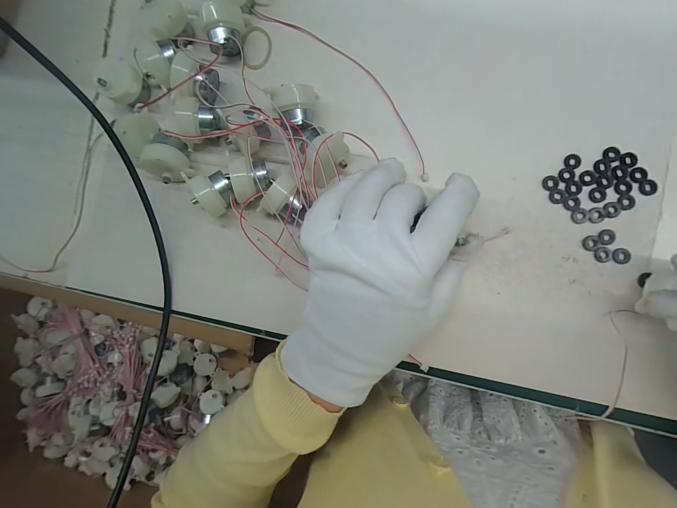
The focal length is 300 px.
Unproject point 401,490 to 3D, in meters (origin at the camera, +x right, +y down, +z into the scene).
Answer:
(0.035, 0.131, 0.168)

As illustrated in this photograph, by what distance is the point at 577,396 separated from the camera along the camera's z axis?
20.9cm

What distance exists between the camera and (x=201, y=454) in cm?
23.3

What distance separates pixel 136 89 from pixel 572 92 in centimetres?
32.2

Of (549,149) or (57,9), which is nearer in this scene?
(549,149)

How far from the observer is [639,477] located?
18.1 centimetres

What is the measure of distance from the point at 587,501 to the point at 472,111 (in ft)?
0.80

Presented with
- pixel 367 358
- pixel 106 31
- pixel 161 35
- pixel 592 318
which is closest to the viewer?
pixel 367 358

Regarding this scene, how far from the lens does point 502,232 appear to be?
216 millimetres

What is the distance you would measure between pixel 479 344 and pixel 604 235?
0.11 m

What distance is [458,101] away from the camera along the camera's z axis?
0.22 metres

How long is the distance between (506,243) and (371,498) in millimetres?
182

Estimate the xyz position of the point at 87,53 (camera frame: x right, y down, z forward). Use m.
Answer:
(-0.215, -0.172, 0.261)

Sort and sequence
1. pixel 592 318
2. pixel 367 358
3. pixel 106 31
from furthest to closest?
pixel 106 31
pixel 592 318
pixel 367 358

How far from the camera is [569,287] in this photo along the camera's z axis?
0.21 m

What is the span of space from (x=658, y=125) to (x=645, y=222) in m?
0.07

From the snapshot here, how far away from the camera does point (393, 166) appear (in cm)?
20.6

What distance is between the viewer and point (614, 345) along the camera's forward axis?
0.676ft

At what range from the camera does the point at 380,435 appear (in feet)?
0.68

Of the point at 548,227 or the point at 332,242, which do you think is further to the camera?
the point at 548,227

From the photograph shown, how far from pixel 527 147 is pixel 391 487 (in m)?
0.24

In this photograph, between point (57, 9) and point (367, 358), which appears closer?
point (367, 358)

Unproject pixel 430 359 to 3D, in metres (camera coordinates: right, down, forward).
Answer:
(0.066, 0.075, 0.217)
